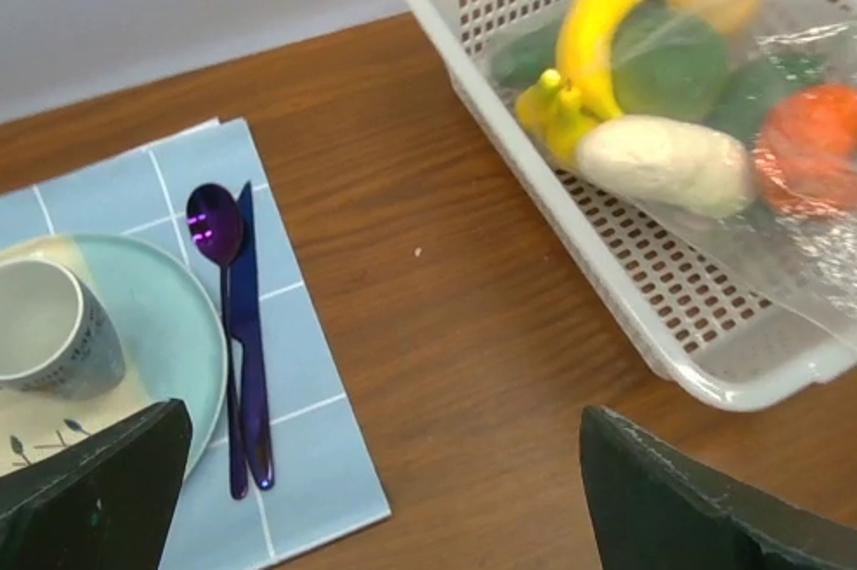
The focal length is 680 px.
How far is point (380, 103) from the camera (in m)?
0.513
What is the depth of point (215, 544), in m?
0.391
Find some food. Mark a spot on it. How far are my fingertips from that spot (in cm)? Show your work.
Where the fingertips would meet: pixel (381, 418), depth: about 14.8 cm
Food: pixel (691, 167), depth: about 39.6 cm
Forward = object depth - fingertip depth = 39.6 - 14.8 = 24.8 cm
Right of the fingertips: about 16.8 cm
Down from the fingertips: about -10.7 cm
Total distance = sqrt(forward^2 + right^2 + down^2) = sqrt(24.8^2 + 16.8^2 + (-10.7)^2) = 31.8 cm
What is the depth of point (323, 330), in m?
0.447
